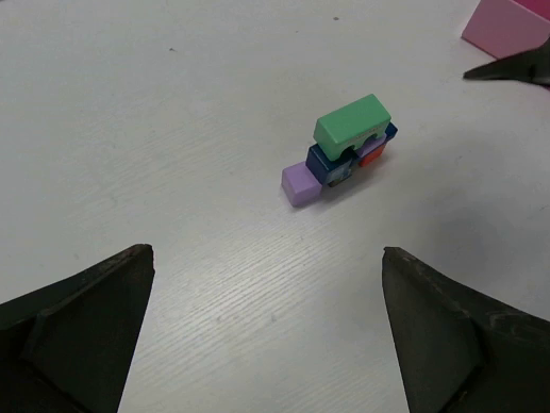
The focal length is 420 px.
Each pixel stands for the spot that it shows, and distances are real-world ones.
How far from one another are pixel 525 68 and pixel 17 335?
0.263 metres

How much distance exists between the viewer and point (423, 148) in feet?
1.474

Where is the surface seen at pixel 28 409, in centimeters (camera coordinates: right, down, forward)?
(-4.7, 3.9, 8.0)

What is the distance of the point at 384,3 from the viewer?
53.5cm

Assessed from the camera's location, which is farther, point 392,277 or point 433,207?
point 433,207

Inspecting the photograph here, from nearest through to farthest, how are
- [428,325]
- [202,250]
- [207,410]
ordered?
1. [428,325]
2. [207,410]
3. [202,250]

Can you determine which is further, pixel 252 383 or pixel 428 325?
pixel 252 383

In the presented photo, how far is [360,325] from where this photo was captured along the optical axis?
37.3 centimetres

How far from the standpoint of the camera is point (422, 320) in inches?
4.15

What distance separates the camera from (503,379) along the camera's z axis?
0.066 m

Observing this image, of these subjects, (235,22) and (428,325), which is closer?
(428,325)

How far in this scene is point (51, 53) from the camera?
484mm

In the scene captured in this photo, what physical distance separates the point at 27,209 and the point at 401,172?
37.7 cm

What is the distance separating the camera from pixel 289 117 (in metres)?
0.460

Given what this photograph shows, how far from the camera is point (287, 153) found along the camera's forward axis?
1.447ft

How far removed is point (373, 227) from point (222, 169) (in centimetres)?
16.3

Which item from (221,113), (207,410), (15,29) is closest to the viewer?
(207,410)

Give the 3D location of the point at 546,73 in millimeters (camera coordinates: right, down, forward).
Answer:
(139, -68, 210)

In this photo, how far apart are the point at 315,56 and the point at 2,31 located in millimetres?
372

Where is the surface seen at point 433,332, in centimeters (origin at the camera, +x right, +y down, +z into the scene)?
(3.7, 3.0, 9.8)

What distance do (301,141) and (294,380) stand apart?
0.780 feet

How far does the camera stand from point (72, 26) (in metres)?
0.502

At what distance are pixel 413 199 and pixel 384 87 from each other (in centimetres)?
14.3
